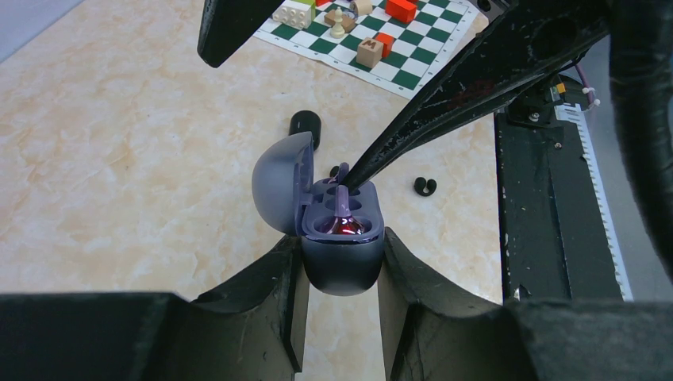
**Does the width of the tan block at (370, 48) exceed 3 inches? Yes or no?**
no

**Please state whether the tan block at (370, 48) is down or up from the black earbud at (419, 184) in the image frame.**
up

